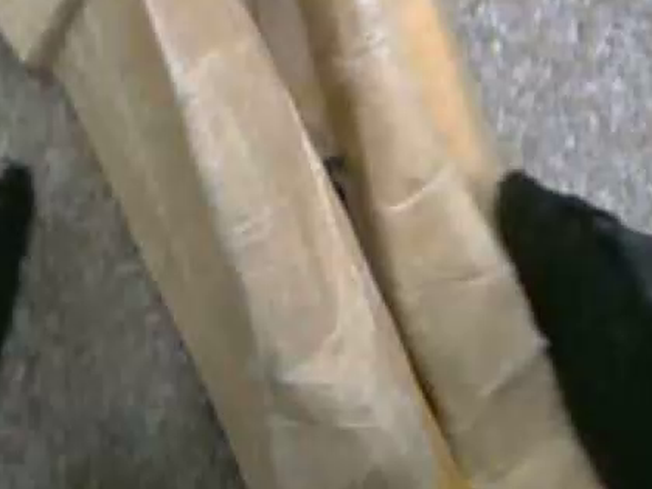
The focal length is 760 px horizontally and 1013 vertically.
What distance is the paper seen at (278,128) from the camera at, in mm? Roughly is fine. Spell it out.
one hundred eleven millimetres
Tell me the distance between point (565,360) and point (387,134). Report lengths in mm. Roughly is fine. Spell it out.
thirty-seven millimetres
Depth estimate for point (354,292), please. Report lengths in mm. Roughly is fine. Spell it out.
one hundred ten millimetres
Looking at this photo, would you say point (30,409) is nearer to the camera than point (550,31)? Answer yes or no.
yes
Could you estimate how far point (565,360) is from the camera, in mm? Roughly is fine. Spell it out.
one hundred twenty millimetres
